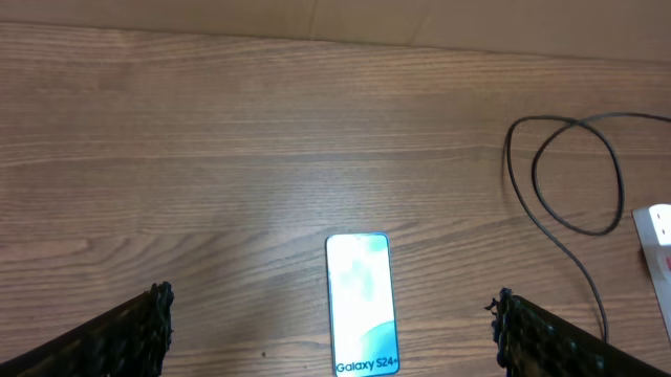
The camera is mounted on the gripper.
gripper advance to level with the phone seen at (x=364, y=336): 198 mm
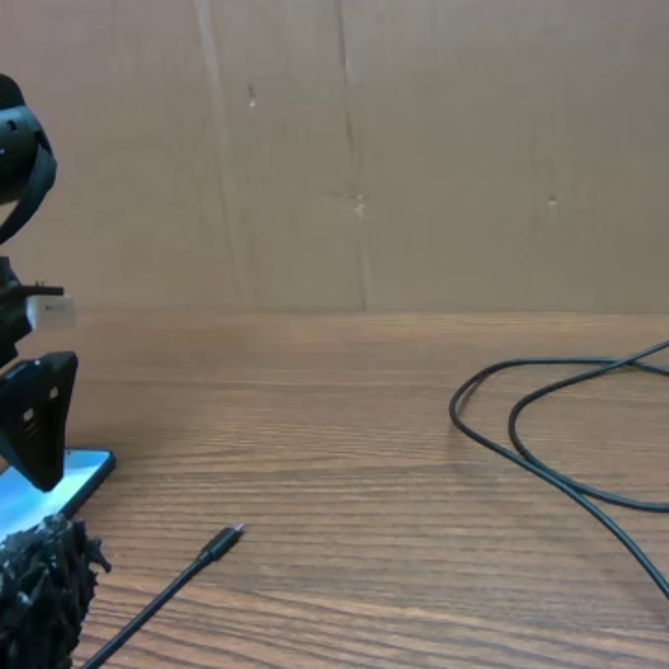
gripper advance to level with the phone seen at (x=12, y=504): 234 mm
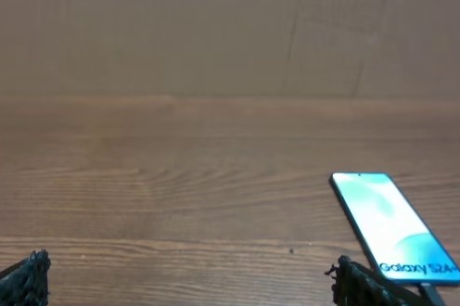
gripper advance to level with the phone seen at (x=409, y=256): 150 mm
